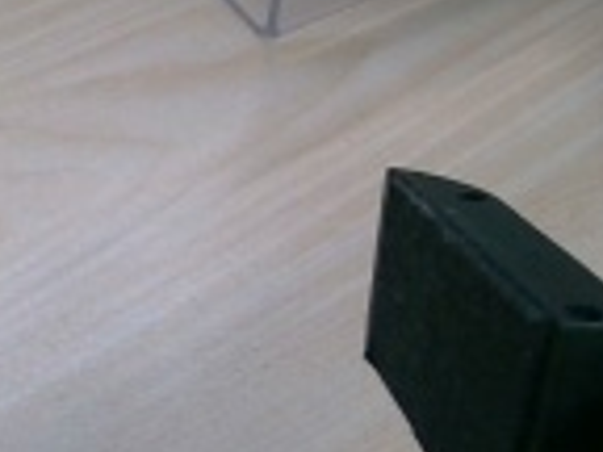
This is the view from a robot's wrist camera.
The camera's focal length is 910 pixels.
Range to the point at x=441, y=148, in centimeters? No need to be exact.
About 20 centimeters.

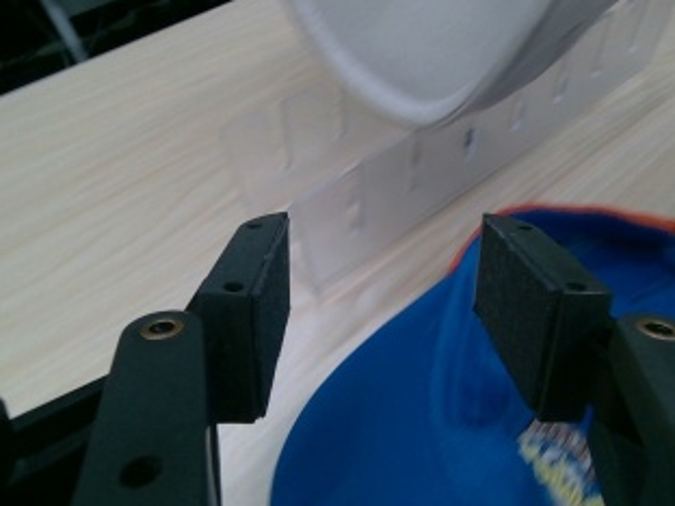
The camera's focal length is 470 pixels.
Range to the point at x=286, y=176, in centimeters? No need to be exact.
About 27 centimeters.

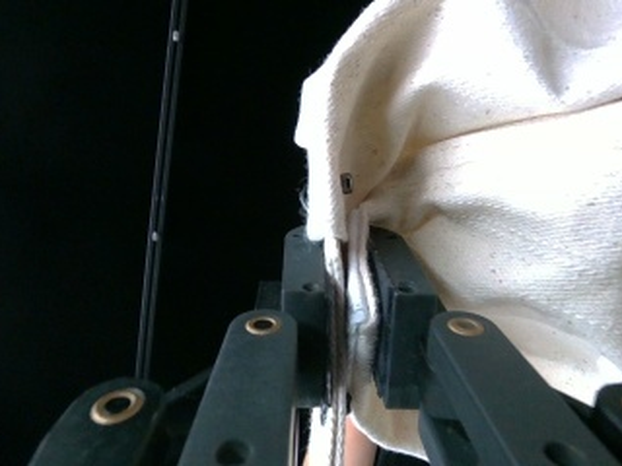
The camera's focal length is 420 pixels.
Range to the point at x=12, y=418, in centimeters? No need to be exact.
About 115 centimeters.

